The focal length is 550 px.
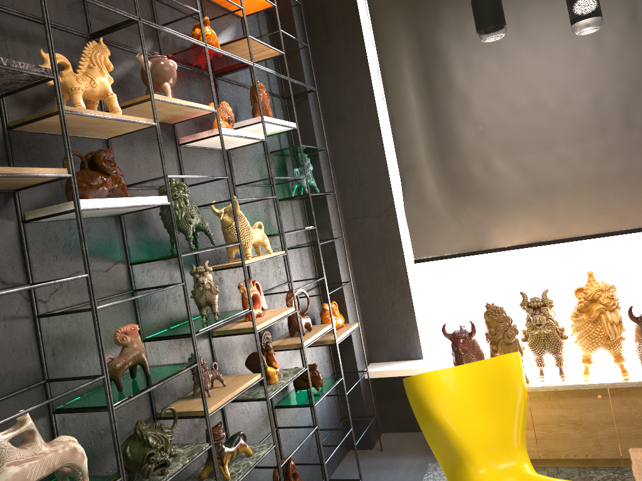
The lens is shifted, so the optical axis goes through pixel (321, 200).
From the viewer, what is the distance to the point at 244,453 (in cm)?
266

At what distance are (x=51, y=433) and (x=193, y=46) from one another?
204 cm

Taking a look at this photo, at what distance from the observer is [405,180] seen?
4.30m

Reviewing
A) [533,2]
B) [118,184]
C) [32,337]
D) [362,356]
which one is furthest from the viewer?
[362,356]

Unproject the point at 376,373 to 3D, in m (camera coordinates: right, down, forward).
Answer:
(0.42, 1.32, 4.23)

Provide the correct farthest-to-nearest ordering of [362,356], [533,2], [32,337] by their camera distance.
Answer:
[362,356] → [533,2] → [32,337]

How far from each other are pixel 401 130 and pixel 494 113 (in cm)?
70

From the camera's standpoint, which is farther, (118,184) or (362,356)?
(362,356)

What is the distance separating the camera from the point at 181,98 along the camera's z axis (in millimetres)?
2997

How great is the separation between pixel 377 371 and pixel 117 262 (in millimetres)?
2515

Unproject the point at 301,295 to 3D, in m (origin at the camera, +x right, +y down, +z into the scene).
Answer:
(-0.14, 0.68, 3.93)

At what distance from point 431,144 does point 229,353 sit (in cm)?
221

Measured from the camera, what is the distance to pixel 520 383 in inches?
113

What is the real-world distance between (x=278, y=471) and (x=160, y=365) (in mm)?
1082

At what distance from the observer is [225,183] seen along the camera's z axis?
3.26 metres

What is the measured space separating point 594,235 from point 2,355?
11.7 feet

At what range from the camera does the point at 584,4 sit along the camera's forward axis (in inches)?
90.2

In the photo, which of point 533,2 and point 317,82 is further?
point 317,82

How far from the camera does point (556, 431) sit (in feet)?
11.1

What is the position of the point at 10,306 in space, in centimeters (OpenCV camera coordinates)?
(-104, 36, 186)

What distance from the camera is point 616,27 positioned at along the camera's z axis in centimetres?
373

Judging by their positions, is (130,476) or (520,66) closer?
(130,476)

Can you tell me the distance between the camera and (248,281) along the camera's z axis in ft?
9.90
